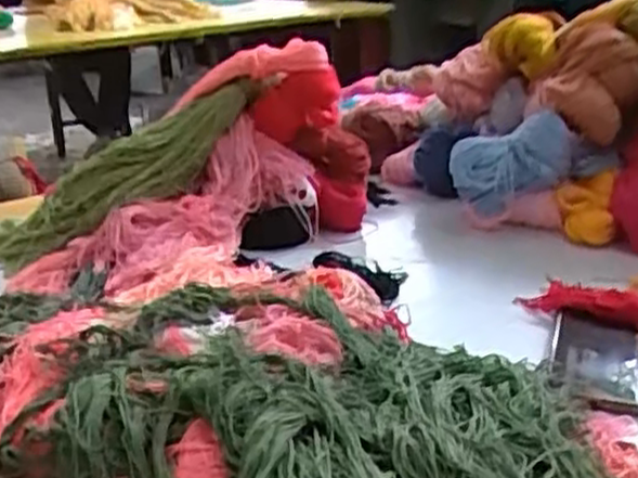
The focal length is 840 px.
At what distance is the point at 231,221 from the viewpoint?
0.920 meters

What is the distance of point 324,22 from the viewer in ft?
9.038

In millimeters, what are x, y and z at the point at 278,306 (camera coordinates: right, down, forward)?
(-30, 51, 630)

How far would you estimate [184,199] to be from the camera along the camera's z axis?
91.7 cm

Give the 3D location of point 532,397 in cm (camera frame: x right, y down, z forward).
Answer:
(12.9, 9.6, 50.4)

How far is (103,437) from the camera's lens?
485 millimetres

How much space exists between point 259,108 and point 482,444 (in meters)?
0.595

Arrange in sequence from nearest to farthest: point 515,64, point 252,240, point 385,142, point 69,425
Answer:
point 69,425
point 252,240
point 515,64
point 385,142

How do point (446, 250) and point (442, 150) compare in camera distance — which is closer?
point (446, 250)

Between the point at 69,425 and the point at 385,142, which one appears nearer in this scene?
the point at 69,425

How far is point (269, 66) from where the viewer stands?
96.9cm

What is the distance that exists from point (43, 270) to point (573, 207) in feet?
1.928

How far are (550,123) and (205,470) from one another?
625mm

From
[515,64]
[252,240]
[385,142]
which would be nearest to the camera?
[252,240]

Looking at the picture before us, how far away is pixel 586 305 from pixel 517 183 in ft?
0.758

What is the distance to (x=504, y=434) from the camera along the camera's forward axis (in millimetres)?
468

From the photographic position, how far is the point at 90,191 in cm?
95.0

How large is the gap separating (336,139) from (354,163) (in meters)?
0.037

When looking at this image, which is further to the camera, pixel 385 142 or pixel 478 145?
pixel 385 142

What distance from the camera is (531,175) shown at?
0.943 metres

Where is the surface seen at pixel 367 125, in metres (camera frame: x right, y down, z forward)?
(0.067, -0.157, 1.183)

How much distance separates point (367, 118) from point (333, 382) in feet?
2.270

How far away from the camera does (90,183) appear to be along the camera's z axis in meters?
0.955
